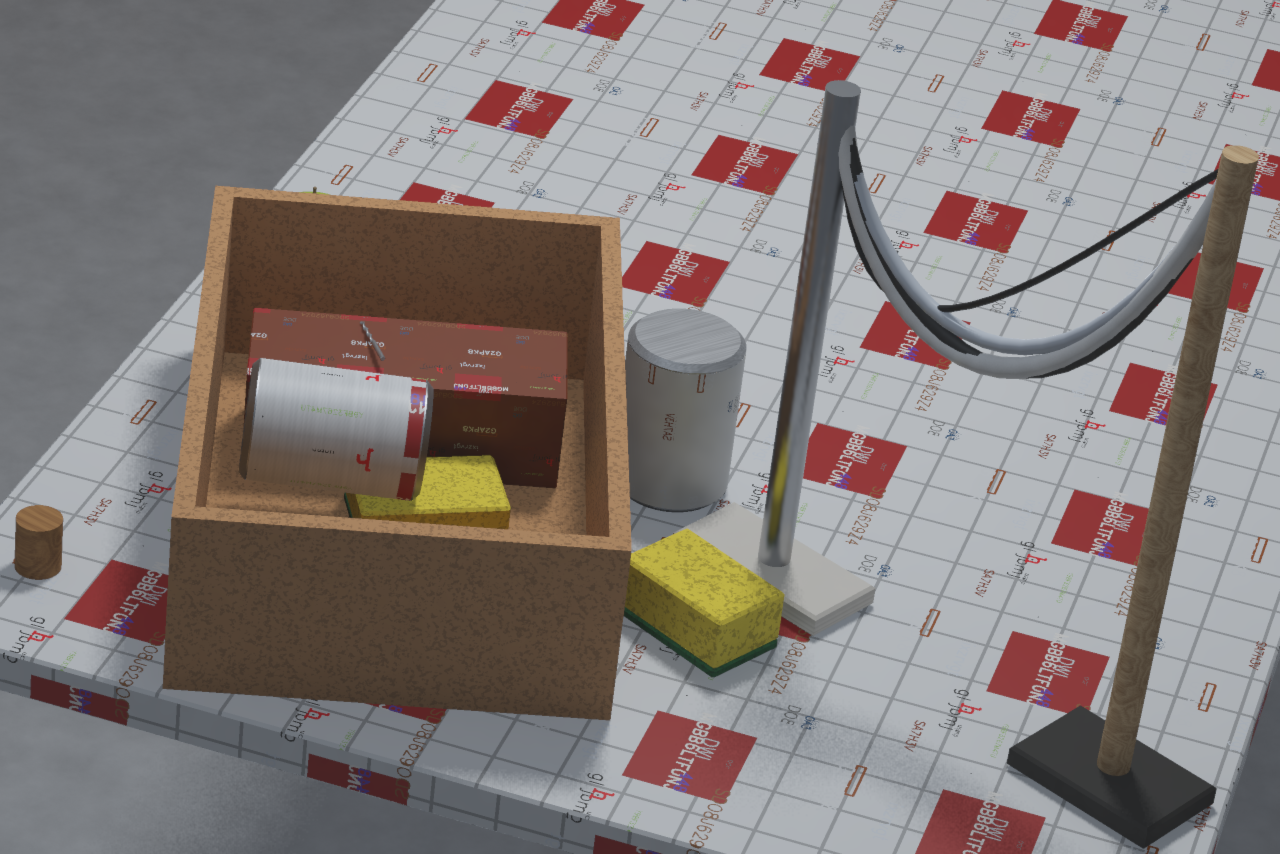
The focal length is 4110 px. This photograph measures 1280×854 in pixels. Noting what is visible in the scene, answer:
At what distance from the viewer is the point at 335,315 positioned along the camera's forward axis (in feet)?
8.486

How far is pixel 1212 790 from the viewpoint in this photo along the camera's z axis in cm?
237.5

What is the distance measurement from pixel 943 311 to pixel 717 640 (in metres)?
0.241

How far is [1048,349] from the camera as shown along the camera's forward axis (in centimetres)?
230.3

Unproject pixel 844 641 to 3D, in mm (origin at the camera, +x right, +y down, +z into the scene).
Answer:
(124, 130, 2485)

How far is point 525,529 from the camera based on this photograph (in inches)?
100.23

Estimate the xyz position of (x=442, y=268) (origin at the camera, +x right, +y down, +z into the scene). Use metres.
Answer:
(-0.127, -0.102, 2.652)

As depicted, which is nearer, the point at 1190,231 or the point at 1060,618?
the point at 1190,231

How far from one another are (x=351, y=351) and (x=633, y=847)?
16.27 inches

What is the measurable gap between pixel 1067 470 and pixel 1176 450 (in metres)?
0.420

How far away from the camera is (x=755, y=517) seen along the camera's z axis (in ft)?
8.406

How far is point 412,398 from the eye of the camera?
246.9cm

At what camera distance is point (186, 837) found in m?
3.759

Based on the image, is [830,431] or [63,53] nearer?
[830,431]

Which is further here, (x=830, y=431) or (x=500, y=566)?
(x=830, y=431)

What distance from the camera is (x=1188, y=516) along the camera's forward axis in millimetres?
2643

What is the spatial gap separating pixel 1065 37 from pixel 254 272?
828 millimetres
